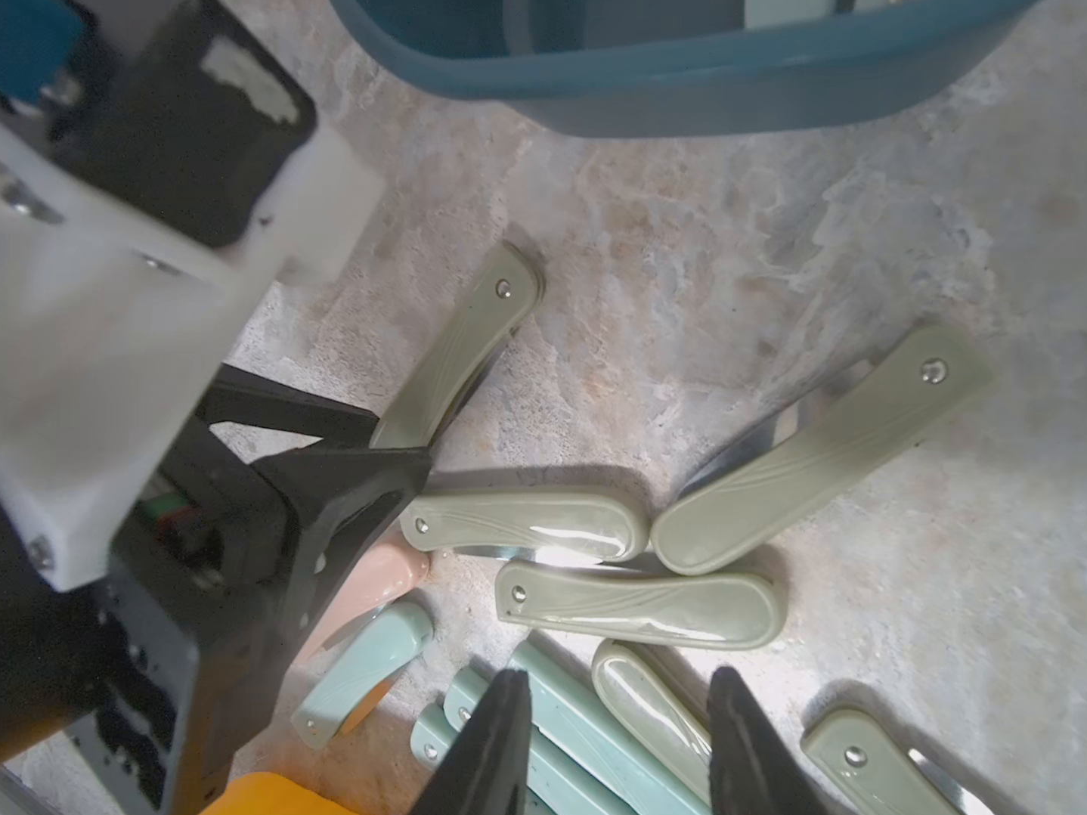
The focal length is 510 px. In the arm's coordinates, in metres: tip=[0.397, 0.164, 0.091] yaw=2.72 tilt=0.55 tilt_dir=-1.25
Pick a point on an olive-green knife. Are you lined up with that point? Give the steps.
Olive-green knife: at (860, 418)
Spot straight below the gripper: (703, 556)
Gap right in the image: about 0.043 m
Gap up in the image: about 0.042 m
Image right, in the arm's axes = (cos(yaw), sin(yaw)) = (cos(2.72), sin(2.72)) = (-0.912, 0.409)
Image up, in the arm's axes = (-sin(yaw), cos(yaw)) = (-0.409, -0.912)
Move = gap right * image right + gap up * image up = 0.043 * (-0.912, 0.409) + 0.042 * (-0.409, -0.912) = (-0.056, -0.021) m
Goal = tip + move = (0.397, 0.164) + (-0.056, -0.021) = (0.341, 0.143) m
Length of the move = sqrt((-0.056)^2 + (-0.021)^2) = 0.060 m
Lined up (within 0.02 m)? 0.060 >= 0.02, so no
